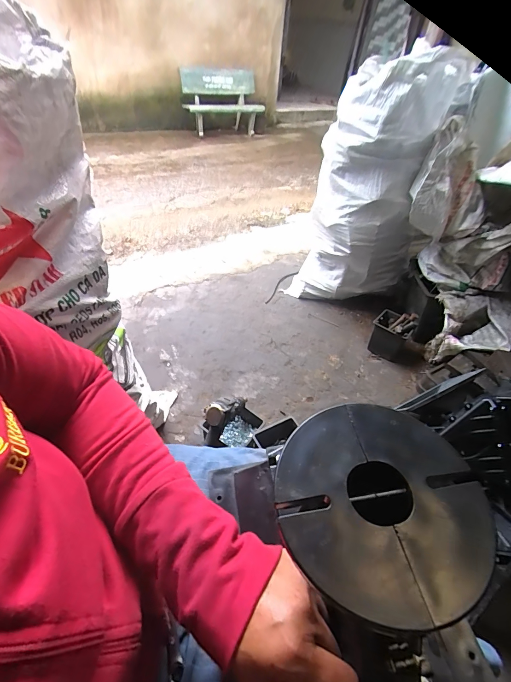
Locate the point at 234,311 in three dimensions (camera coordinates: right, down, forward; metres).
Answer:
(-0.091, -0.126, 1.410)

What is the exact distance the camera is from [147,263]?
6.261ft

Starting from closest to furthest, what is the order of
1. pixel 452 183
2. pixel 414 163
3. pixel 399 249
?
1. pixel 452 183
2. pixel 414 163
3. pixel 399 249

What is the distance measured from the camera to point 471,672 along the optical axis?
282 mm

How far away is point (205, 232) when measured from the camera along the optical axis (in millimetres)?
2265

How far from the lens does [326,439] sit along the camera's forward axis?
21.0 cm

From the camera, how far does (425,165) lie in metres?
1.10

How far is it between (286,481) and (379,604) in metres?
0.07

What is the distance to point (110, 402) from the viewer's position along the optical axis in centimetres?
32.2

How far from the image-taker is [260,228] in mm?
2364

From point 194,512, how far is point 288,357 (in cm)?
97.7

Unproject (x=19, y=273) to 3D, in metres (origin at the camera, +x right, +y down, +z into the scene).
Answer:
(-0.302, -0.086, 0.417)

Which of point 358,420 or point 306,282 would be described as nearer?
point 358,420

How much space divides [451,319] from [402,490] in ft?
3.75

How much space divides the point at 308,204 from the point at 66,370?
272.0 centimetres

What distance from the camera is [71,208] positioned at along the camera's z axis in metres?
0.47

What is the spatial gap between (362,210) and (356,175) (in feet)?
0.43

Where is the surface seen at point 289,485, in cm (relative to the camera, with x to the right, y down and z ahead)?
(2.0, 8.4, 19.0)

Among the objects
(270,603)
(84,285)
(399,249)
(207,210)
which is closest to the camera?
(270,603)

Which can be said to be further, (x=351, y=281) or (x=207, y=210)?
(x=207, y=210)

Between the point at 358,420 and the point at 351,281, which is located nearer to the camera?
the point at 358,420

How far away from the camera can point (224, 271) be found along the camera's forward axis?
1757 millimetres

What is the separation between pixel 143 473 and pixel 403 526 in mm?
208
